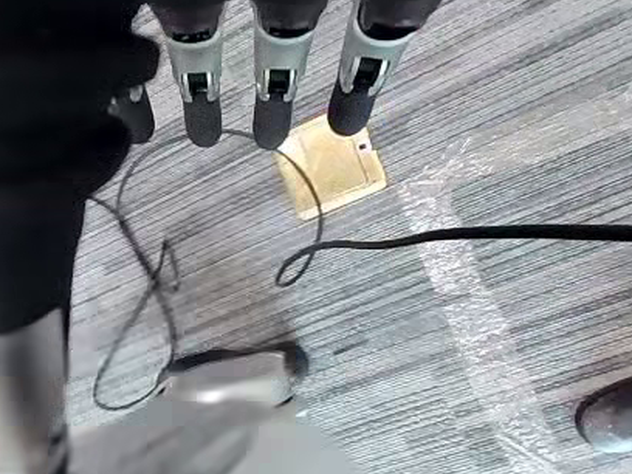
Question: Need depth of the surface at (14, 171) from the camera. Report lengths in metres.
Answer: ~0.042 metres

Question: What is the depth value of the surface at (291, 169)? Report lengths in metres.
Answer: ~0.599 metres

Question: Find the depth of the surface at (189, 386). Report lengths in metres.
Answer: ~0.571 metres

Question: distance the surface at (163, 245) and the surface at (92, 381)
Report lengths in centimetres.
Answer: ~22.1 centimetres

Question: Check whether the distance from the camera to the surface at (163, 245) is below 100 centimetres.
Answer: yes

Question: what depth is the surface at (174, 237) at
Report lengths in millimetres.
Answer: ~613 millimetres

